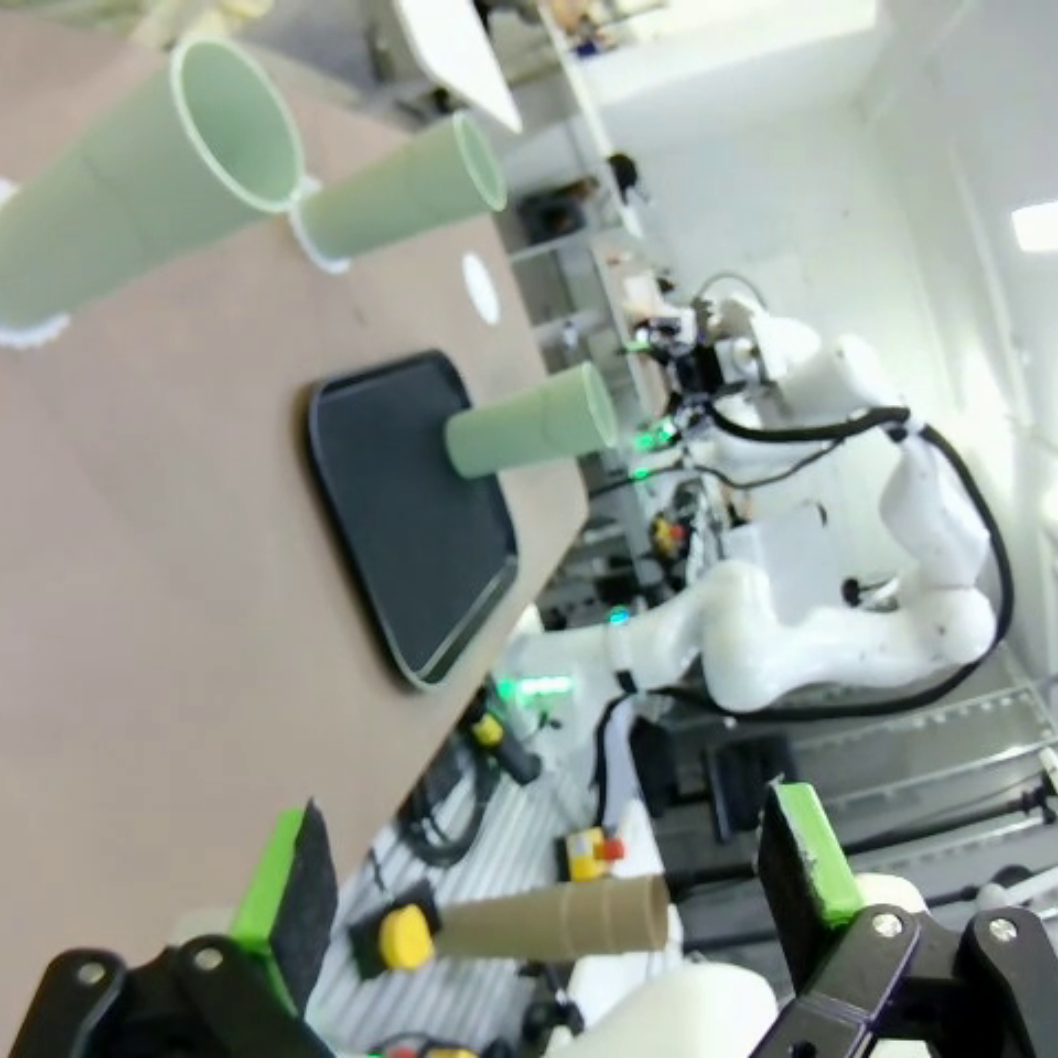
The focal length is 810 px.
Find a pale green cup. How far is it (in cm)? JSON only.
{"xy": [558, 419], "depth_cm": 76.2}
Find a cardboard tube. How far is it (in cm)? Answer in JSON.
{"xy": [611, 915], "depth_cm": 76.2}
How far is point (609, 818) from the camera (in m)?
1.33
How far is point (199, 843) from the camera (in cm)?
38.8
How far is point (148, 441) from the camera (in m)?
0.43
